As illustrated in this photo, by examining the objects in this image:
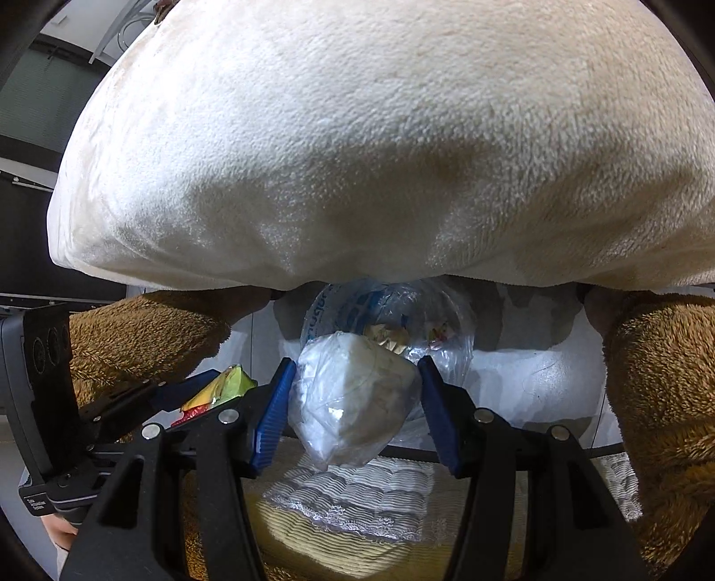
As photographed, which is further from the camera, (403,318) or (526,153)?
(403,318)

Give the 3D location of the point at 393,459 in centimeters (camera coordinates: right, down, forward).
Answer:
(6.4, 25.9, 38.1)

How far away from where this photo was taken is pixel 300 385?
0.104m

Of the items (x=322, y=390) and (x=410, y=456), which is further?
(x=410, y=456)

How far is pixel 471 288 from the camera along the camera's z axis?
446 millimetres

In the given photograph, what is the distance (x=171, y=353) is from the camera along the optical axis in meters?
0.290

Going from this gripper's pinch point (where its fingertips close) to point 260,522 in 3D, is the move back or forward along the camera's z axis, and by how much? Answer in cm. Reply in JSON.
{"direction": "forward", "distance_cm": 8.6}

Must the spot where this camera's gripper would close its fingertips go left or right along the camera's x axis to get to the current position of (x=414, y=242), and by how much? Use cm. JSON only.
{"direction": "right", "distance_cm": 2.2}

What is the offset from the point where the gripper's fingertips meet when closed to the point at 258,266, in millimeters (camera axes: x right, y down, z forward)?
(-57, -54, 25)

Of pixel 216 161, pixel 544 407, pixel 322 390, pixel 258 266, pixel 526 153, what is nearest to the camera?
pixel 526 153

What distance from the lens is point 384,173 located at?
6.5cm

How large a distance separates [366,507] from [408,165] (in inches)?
13.85

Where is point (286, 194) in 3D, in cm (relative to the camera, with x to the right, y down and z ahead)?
(-2.1, -3.2, 7.9)

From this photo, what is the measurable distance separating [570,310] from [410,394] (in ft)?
1.475

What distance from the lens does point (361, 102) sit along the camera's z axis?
0.164 ft

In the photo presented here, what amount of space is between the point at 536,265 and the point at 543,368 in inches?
15.93

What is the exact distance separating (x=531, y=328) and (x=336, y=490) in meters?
0.398

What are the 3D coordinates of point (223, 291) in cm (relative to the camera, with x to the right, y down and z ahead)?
(-21.2, -0.8, 41.2)

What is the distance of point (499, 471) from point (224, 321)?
0.439 m

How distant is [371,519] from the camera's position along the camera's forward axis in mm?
238

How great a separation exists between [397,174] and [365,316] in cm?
43.7

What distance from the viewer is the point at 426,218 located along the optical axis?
84 millimetres

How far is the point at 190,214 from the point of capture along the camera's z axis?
0.094 meters

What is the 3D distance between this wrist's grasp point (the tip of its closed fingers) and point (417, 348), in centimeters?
33.9

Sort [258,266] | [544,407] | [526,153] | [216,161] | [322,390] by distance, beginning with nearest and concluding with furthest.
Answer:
[526,153]
[216,161]
[322,390]
[258,266]
[544,407]

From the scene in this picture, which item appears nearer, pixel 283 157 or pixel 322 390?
pixel 283 157

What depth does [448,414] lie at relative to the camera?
78mm
